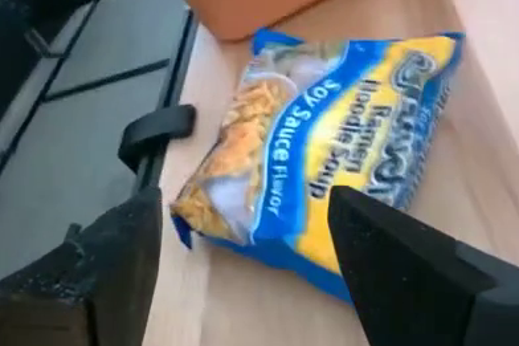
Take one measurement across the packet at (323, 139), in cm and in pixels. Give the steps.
Real span ≈ 10.0 cm
Edges: (230, 108), (420, 172)
Span in pixels = sqrt((420 - 230)^2 + (172 - 108)^2) = 200 px
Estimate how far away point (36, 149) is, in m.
2.13
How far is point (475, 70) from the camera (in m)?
0.22
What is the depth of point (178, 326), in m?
0.20
